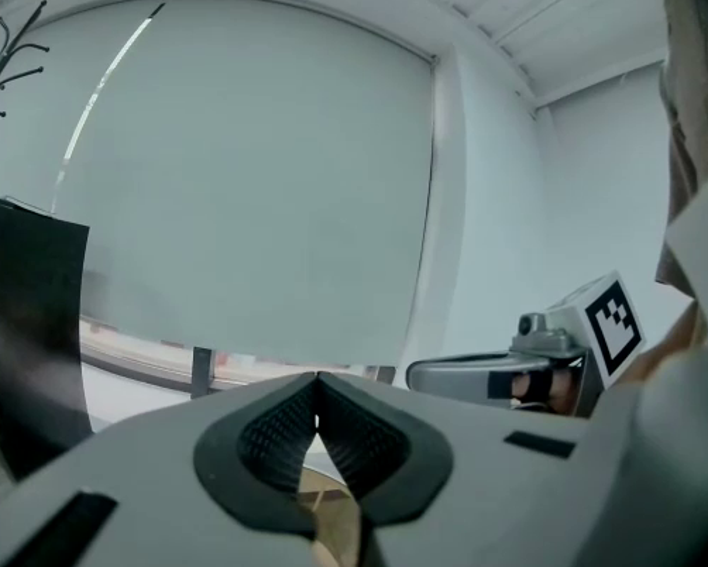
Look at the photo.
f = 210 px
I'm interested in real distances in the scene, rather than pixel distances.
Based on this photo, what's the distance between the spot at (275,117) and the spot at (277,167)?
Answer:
9.3 inches
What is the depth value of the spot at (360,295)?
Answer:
36.3 inches
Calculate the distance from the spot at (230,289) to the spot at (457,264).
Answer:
36.1 inches
